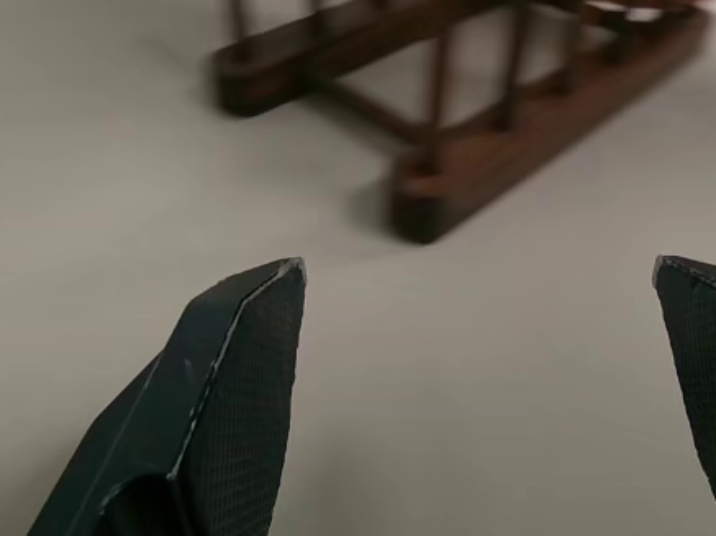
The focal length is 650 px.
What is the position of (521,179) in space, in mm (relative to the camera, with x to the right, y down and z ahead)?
(59, -32, 228)

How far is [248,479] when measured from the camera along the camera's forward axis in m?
0.08

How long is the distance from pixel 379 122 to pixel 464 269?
0.07 m

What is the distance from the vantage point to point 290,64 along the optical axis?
9.94 inches

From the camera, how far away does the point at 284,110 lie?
0.25 metres

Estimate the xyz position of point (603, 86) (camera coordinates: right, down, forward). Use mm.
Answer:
(97, -72, 245)

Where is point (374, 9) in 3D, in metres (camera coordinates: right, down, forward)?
(0.007, -0.115, 0.281)

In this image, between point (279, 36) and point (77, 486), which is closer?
point (77, 486)

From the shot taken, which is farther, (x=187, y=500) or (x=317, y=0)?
(x=317, y=0)

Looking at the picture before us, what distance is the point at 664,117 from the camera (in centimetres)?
26.3

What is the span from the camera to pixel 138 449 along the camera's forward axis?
0.206 feet

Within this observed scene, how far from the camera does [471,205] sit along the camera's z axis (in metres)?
0.21

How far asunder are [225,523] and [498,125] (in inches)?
7.09

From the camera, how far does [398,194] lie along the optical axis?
19.6 centimetres

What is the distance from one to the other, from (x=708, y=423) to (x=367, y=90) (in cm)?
21.2

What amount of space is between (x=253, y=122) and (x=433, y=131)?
0.09 meters

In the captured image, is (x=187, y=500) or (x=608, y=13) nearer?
(x=187, y=500)

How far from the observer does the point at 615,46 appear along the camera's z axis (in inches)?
10.05

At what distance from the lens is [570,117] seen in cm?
23.4

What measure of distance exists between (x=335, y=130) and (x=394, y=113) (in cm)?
2.6

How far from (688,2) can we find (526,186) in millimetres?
130
